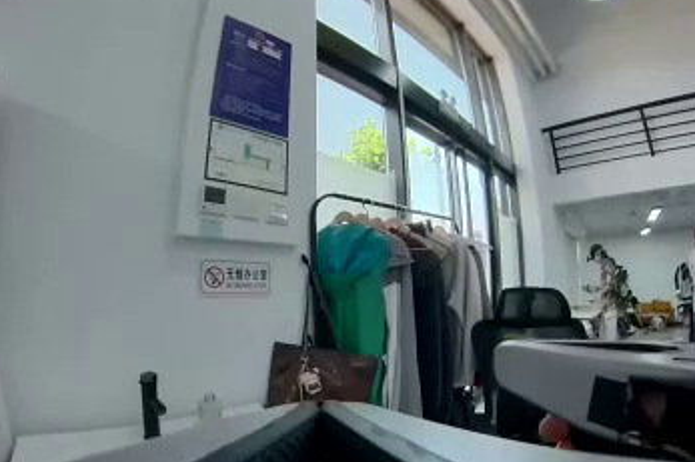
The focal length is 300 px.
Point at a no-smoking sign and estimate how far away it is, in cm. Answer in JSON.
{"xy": [219, 277], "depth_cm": 93.1}
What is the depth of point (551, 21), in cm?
355.0
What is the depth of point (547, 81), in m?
4.166
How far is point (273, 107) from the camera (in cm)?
105.3
